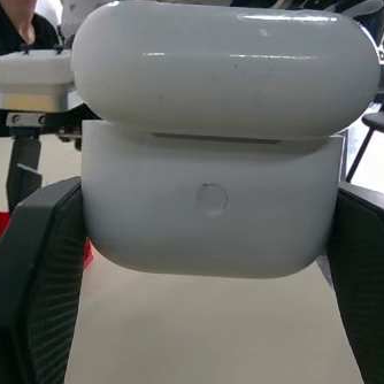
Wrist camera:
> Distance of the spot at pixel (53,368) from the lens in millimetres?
71 mm
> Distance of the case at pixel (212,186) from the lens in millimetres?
85 mm
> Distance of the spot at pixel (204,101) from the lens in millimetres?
74 mm
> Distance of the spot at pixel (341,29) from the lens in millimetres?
75 mm
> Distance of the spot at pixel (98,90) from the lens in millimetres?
76 mm
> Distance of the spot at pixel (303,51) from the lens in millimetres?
73 mm
